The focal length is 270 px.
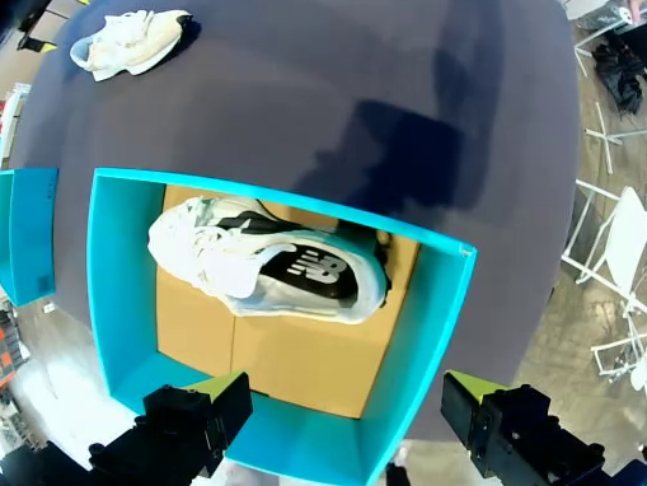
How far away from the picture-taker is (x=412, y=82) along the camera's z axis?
0.293 meters

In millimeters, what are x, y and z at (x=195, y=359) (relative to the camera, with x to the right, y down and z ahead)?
(-208, 176, 362)

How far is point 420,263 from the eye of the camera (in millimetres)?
297

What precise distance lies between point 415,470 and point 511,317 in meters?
1.690

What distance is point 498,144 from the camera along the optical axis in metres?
0.288

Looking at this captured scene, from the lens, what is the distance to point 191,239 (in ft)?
0.839

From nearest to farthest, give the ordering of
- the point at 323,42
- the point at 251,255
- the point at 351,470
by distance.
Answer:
the point at 251,255 → the point at 351,470 → the point at 323,42

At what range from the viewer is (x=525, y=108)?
274 millimetres

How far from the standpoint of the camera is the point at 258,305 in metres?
0.238

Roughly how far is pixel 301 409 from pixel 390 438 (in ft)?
0.587

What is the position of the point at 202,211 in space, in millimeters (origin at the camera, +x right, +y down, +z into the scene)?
(-131, -36, 271)

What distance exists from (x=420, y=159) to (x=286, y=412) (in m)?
0.388

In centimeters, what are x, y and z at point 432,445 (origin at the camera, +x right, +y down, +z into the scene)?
(64.7, 122.3, 118.9)

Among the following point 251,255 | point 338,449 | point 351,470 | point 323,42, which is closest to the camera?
point 251,255

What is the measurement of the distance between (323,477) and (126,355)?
12.46 inches

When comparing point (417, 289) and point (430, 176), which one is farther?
point (430, 176)

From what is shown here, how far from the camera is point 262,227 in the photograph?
0.258m

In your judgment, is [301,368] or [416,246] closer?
[416,246]

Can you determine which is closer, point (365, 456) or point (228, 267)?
point (228, 267)

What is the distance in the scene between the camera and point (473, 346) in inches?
12.64

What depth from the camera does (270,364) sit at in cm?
34.8

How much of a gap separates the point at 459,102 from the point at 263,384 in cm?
48.4

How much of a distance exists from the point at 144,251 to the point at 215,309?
0.444 ft
